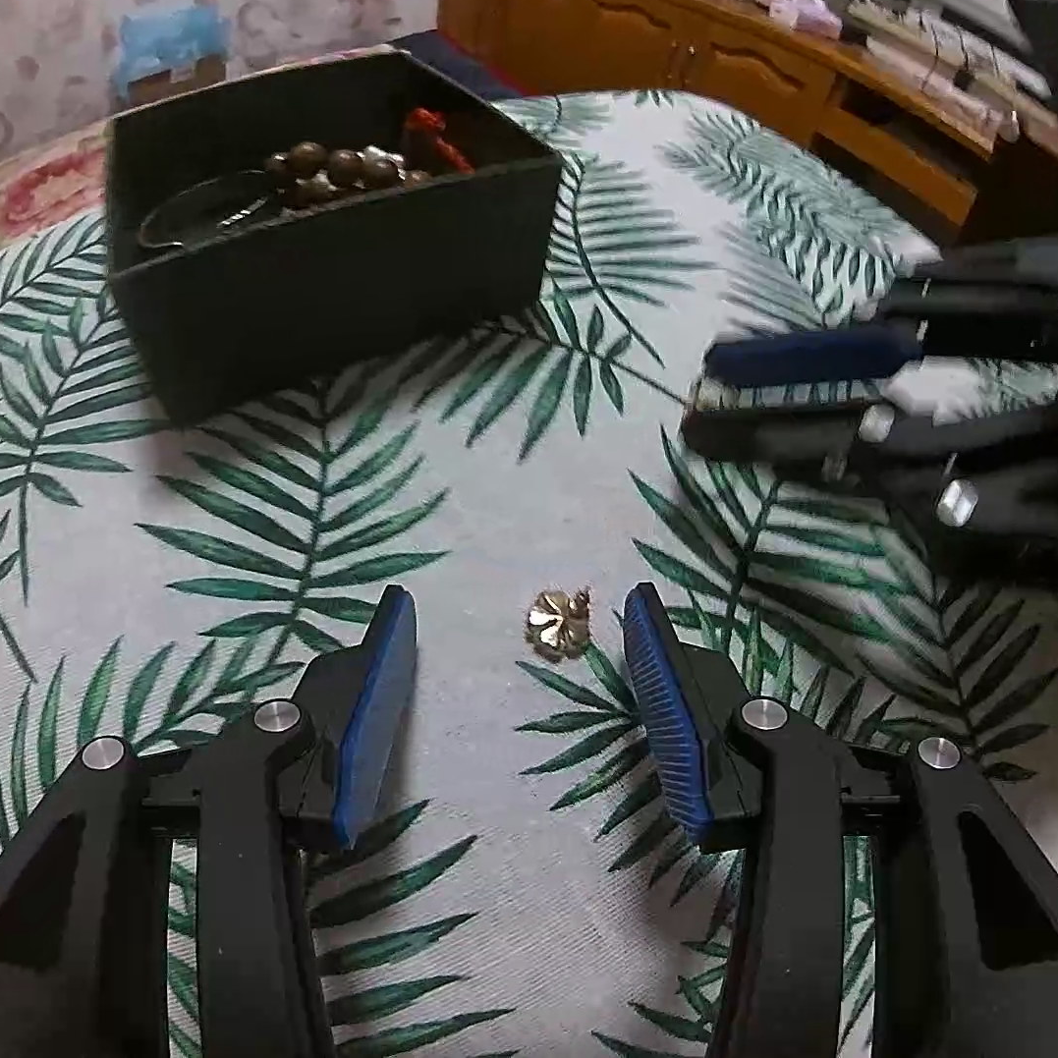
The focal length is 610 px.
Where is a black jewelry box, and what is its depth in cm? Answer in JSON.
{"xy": [290, 297], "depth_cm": 14.5}
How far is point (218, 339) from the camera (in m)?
0.141
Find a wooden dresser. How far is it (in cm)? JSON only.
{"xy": [552, 27], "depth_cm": 143.9}
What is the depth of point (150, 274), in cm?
11.5
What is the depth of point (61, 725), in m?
0.101
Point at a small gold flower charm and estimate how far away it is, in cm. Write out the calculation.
Pixel: (558, 621)
Opposite edges: (556, 589), (558, 660)
Size in pixels = sqrt((558 - 556)^2 + (660 - 589)^2) = 71 px
True size ≈ 1.7 cm
Distance = focal length * true size / size in pixels = 610 * 1.7 / 71 = 14.6 cm
